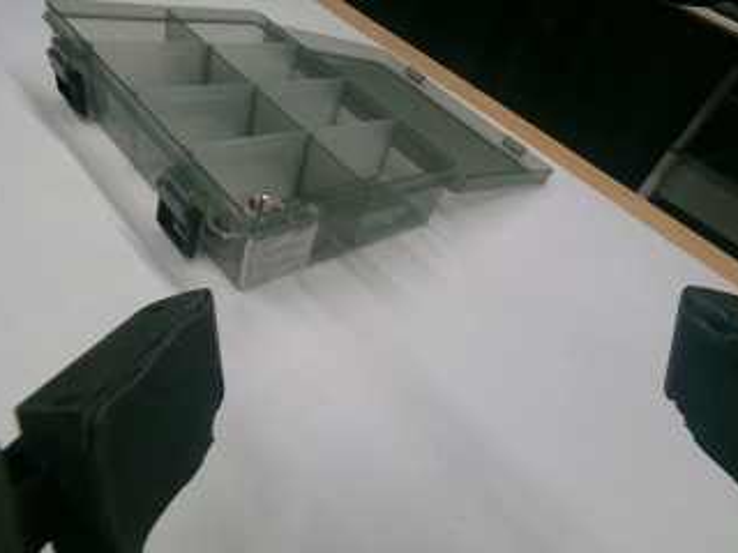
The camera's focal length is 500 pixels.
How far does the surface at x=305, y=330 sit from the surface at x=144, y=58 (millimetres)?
175
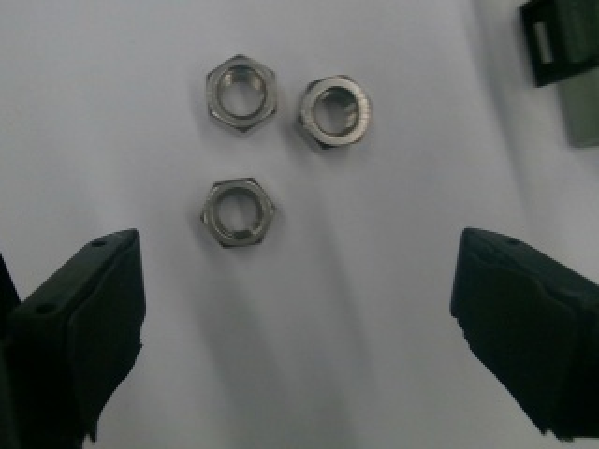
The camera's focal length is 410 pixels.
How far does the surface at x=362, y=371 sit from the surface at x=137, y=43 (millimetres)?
133
